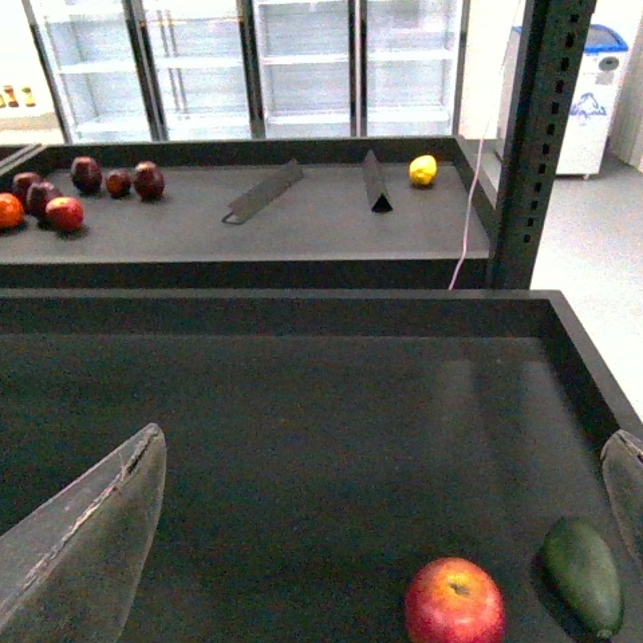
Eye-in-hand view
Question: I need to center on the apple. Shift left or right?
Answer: right

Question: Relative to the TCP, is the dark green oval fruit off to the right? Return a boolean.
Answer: true

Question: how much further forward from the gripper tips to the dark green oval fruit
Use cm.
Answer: 21.0

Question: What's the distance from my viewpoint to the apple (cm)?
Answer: 40.8

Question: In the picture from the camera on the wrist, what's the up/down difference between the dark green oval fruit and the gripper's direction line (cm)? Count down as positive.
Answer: 33.7

